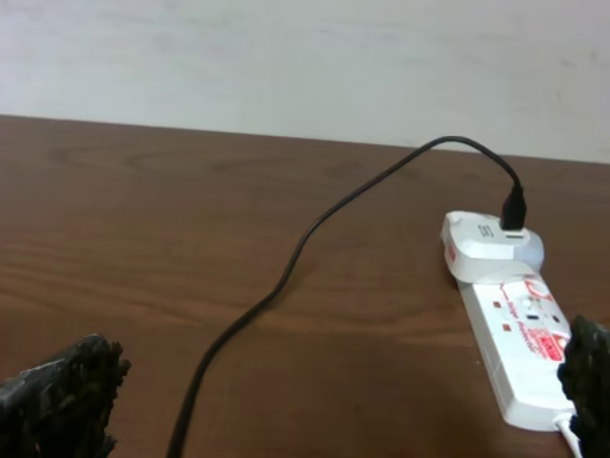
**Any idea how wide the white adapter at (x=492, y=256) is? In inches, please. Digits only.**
2.6

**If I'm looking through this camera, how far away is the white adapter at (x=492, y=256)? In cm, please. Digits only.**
32.8

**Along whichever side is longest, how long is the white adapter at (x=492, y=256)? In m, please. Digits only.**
0.156

